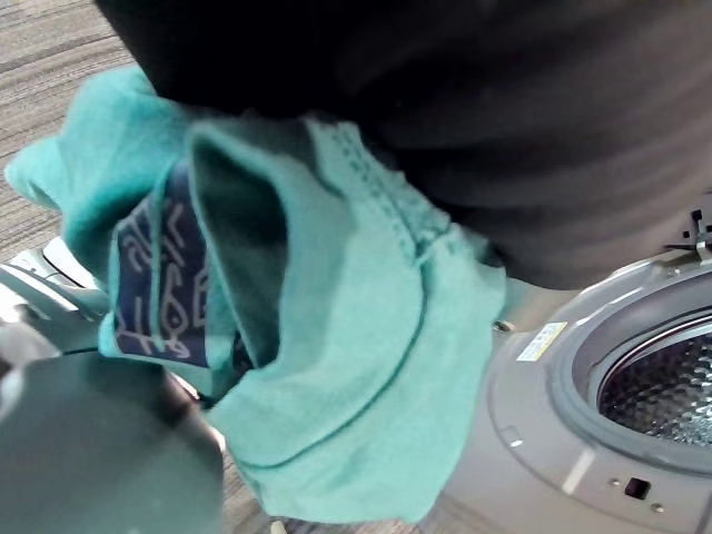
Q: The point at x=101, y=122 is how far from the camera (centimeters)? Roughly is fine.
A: 7 centimeters, roughly.
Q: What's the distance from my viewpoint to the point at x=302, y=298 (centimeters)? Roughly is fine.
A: Roughly 6 centimeters.
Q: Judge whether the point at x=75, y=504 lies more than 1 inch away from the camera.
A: Yes.
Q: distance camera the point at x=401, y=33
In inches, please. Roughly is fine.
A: It's roughly 2 inches from the lens.
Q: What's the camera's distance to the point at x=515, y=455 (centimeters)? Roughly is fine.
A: Somewhere near 36 centimeters.
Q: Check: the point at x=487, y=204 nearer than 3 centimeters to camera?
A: No.
